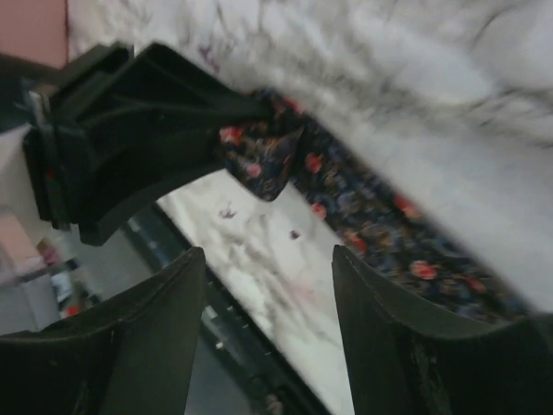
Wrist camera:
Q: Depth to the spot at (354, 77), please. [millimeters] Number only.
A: 191
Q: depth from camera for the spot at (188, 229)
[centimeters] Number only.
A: 40.1
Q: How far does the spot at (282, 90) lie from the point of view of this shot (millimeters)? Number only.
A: 230
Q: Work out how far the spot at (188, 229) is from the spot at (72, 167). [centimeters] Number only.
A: 24.4
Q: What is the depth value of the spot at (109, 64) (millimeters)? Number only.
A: 195
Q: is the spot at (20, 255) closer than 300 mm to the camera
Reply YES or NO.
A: YES
